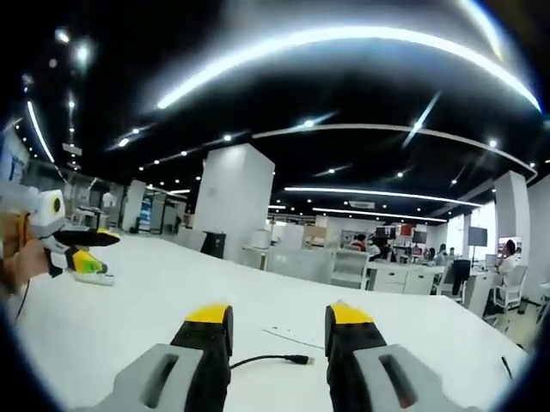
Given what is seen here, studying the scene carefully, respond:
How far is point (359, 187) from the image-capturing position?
4710 millimetres

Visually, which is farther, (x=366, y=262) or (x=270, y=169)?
(x=270, y=169)

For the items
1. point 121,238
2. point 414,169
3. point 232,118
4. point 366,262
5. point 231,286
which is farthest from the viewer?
point 414,169

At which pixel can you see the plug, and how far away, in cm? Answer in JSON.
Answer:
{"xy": [301, 360], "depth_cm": 25.1}

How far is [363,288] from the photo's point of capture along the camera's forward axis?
74.09 inches

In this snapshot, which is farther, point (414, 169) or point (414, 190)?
point (414, 190)

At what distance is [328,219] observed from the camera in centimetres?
544.7

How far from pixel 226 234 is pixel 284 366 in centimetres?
277.5

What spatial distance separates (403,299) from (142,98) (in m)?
4.009

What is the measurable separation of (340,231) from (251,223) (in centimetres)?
299.0

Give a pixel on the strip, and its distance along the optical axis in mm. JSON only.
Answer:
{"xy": [295, 341], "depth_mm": 339}

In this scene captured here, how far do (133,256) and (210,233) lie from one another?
191.6 cm

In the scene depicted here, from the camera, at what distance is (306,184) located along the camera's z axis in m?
5.078

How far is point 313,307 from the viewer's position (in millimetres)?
566

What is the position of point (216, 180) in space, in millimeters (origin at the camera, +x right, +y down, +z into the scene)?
(-1114, -666, 3145)

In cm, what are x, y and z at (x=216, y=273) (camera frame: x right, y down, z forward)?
(-30.3, 27.9, 83.8)

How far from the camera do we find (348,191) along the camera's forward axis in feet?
15.556

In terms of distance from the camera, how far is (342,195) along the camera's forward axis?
192.23 inches

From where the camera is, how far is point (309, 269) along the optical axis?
1190mm
